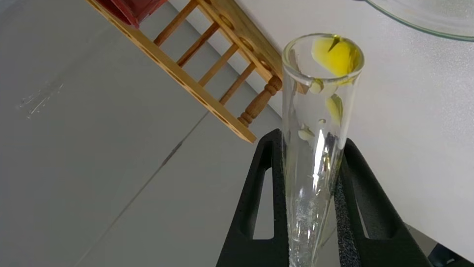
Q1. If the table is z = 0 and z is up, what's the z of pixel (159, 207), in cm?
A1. 26.4

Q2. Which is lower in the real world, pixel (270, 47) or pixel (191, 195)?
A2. pixel (270, 47)

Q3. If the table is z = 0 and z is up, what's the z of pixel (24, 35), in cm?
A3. 16.5

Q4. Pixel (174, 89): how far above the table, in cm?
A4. 9.3

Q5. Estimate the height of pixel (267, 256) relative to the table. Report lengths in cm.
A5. 11.9

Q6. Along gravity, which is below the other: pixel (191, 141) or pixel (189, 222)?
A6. pixel (191, 141)

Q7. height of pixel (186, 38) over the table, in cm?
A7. 2.0

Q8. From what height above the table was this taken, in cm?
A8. 10.4

